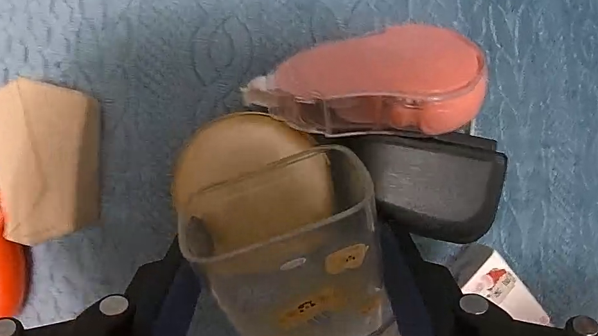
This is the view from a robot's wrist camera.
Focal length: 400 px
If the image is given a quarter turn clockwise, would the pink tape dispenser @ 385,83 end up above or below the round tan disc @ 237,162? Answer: below
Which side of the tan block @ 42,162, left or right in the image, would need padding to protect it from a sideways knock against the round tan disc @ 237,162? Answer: right
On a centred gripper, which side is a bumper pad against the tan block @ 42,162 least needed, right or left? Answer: right
